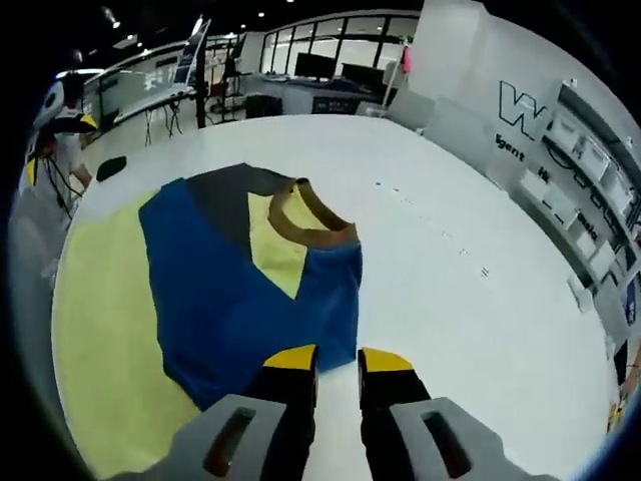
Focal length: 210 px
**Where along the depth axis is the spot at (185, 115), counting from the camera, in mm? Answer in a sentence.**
The camera is separated from the spot at (185, 115) by 2604 millimetres.

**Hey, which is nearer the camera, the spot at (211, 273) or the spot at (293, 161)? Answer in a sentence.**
The nearer to the camera, of the spot at (211, 273) and the spot at (293, 161), is the spot at (211, 273).

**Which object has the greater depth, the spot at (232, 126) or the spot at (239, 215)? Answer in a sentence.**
As for the spot at (232, 126) and the spot at (239, 215), the farther away is the spot at (232, 126).

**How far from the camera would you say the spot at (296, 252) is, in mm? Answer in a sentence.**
The range from the camera to the spot at (296, 252) is 198 millimetres.

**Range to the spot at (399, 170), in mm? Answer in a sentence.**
Looking through the camera, the spot at (399, 170) is about 422 millimetres away.

